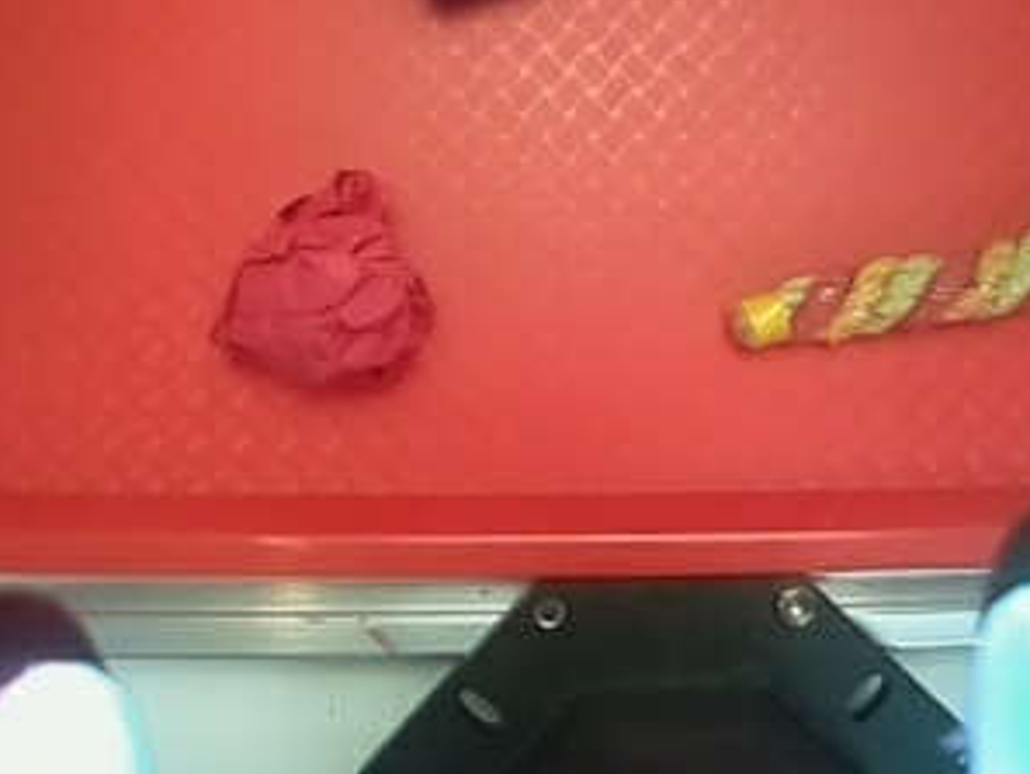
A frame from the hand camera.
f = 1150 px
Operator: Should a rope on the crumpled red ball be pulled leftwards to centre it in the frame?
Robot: no
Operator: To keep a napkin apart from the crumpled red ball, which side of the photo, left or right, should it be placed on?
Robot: right
